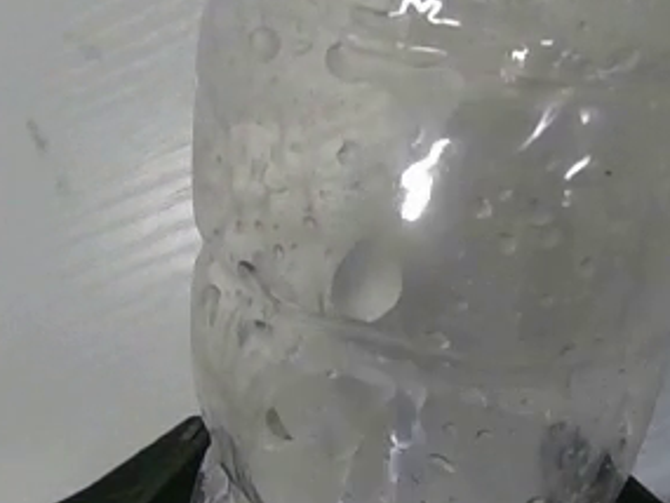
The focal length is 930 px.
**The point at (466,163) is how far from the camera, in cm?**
11.3 centimetres

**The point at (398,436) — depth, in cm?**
11.3 centimetres

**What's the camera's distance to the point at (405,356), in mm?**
113 millimetres

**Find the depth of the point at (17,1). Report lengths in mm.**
187 millimetres

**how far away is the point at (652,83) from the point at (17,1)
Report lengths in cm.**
12.4 centimetres

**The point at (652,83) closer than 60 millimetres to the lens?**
no

